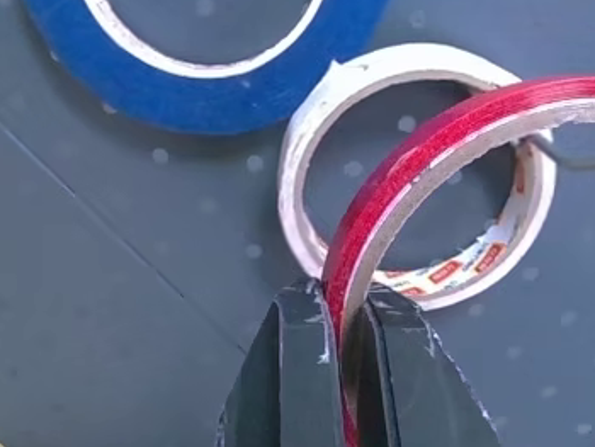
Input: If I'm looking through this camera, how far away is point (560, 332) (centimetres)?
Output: It's about 26.3 centimetres away.
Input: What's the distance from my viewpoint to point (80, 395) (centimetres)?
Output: Close to 29.1 centimetres.
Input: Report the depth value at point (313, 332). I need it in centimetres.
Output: I'd estimate 10.5 centimetres.
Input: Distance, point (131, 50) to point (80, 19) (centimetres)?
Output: Estimated: 1.8 centimetres.
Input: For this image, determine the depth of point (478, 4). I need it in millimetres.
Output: Its depth is about 221 millimetres.
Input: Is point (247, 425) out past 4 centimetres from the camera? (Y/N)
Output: Y
